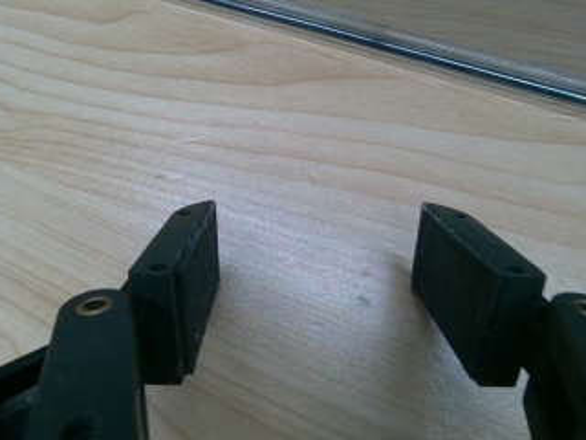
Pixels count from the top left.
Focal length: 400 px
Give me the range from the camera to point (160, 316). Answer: It's 61 millimeters away.
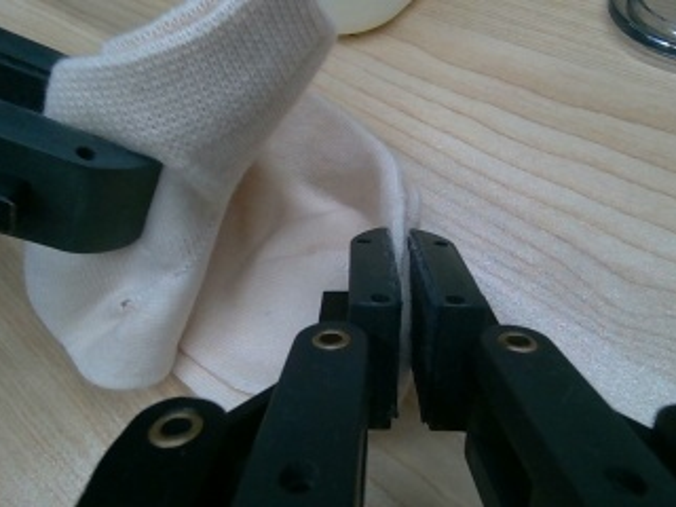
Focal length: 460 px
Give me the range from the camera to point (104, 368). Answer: It's 109 millimeters away.
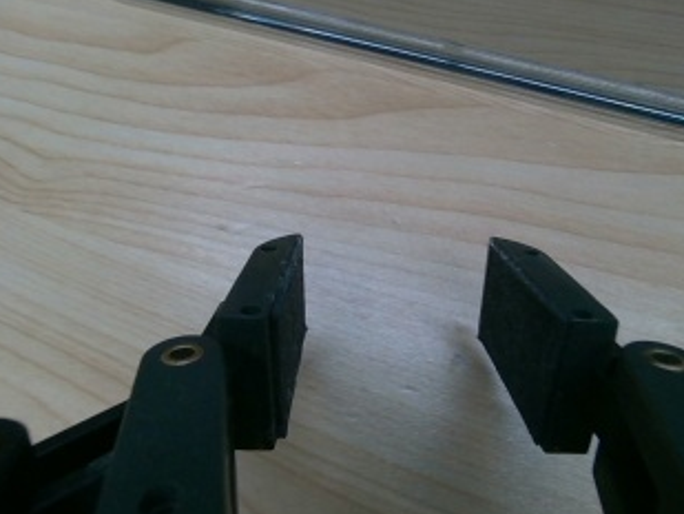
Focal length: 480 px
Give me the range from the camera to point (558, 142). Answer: It's 144 millimeters away.
